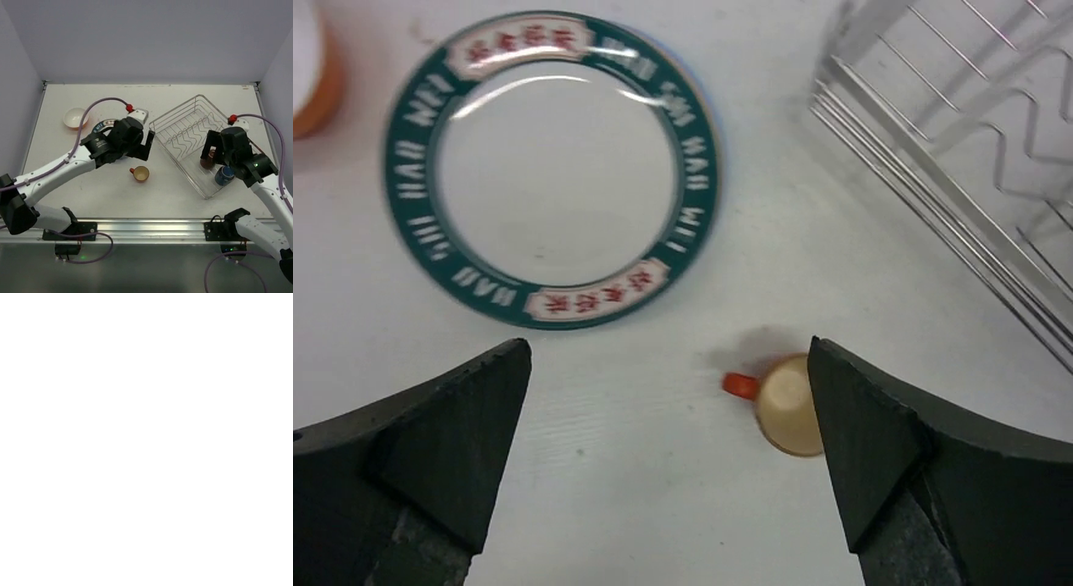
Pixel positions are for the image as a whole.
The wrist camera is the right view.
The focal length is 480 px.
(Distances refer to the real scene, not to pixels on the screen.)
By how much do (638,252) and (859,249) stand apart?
0.16 metres

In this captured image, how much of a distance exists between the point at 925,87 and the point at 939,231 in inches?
4.20

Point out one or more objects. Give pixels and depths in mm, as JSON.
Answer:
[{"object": "orange mug", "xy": [787, 404], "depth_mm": 297}]

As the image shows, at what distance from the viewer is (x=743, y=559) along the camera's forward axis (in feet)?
1.15

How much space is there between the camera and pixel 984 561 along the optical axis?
6.7 centimetres

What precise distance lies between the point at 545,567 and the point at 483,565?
45 millimetres

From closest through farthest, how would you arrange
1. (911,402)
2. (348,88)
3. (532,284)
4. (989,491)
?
1. (989,491)
2. (911,402)
3. (532,284)
4. (348,88)

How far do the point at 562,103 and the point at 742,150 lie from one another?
12.8 centimetres

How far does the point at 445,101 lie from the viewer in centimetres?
28.9

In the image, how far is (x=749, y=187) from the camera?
346 millimetres

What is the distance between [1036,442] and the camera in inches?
2.90

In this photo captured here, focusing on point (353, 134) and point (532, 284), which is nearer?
point (532, 284)

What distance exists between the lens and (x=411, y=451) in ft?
0.29

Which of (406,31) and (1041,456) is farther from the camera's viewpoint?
(406,31)

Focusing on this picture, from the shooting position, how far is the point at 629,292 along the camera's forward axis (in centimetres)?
29.6

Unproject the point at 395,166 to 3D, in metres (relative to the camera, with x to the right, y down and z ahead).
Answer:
(-0.172, -0.076, 0.274)

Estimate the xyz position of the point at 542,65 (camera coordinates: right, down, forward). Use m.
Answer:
(-0.096, -0.150, 0.306)

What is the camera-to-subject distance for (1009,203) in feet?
1.16
